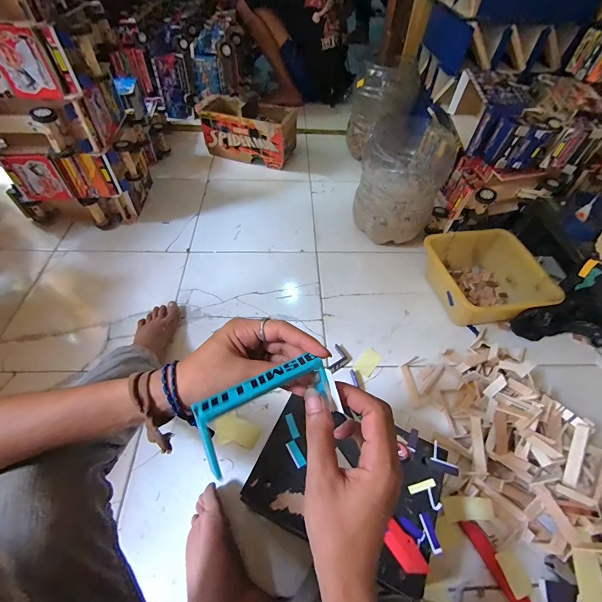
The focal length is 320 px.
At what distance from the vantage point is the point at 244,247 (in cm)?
100.0

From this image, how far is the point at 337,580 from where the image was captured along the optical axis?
0.213m

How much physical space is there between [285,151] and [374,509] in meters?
1.225

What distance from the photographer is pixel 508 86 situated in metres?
0.862

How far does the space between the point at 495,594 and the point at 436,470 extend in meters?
0.223

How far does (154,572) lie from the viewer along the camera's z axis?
511 mm

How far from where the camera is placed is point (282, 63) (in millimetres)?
1518

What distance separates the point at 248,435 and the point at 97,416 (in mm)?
423

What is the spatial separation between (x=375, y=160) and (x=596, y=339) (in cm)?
71.6

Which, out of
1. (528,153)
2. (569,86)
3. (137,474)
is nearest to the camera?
(137,474)

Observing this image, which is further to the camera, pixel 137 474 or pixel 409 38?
pixel 409 38

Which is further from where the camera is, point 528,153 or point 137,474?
point 528,153

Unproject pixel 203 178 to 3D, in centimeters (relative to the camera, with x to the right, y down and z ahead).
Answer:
(-37.8, -47.4, 121.9)

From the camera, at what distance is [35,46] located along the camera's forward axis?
25.30 inches

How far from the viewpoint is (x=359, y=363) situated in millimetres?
757

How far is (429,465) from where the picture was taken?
1.689ft

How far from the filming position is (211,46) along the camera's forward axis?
1.206 metres

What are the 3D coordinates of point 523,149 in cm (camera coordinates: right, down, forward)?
(54.9, -37.3, 78.0)

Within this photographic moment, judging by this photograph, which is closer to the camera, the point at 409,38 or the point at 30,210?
the point at 30,210

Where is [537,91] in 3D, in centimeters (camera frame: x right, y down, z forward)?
(66.7, -59.2, 89.2)

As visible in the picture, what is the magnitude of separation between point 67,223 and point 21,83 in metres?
0.430

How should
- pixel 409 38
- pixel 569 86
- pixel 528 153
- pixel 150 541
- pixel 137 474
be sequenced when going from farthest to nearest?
pixel 409 38 → pixel 569 86 → pixel 528 153 → pixel 137 474 → pixel 150 541

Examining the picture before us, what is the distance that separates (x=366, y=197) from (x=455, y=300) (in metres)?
0.379
